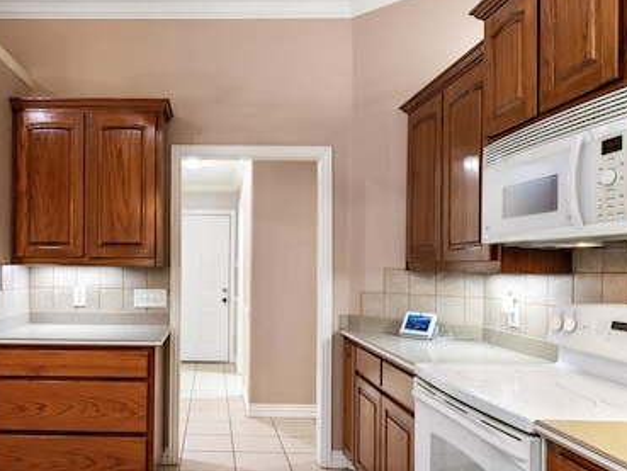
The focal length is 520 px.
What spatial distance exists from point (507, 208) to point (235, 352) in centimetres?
552

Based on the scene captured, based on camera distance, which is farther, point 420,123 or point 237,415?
point 237,415

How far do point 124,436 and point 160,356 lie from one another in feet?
1.60

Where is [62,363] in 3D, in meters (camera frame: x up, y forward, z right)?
(-0.68, 2.67, -1.34)

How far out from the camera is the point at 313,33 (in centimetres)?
351

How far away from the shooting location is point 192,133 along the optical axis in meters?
3.39

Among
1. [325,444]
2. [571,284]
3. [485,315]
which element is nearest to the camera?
[571,284]

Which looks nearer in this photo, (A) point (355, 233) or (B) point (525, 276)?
(B) point (525, 276)

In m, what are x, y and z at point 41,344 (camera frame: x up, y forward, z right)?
(-0.57, 2.64, -1.43)

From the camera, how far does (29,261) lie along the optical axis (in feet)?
9.78

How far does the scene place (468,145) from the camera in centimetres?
242

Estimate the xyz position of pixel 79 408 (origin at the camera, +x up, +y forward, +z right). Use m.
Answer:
(-0.92, 2.65, -1.24)

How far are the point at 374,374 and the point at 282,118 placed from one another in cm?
175

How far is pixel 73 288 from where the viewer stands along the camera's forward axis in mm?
3261

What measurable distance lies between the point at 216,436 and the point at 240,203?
3.21 meters

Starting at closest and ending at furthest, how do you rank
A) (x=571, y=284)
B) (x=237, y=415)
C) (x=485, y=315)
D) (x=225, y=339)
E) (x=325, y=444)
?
(x=571, y=284) → (x=485, y=315) → (x=325, y=444) → (x=237, y=415) → (x=225, y=339)

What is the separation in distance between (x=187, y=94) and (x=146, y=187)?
76cm

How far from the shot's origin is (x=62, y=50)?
3375 millimetres

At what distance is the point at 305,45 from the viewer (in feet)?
11.5

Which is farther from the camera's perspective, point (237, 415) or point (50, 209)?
point (237, 415)

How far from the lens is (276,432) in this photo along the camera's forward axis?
4010 millimetres

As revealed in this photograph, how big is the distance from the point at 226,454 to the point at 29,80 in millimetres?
2782

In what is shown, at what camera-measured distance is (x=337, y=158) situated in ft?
11.4
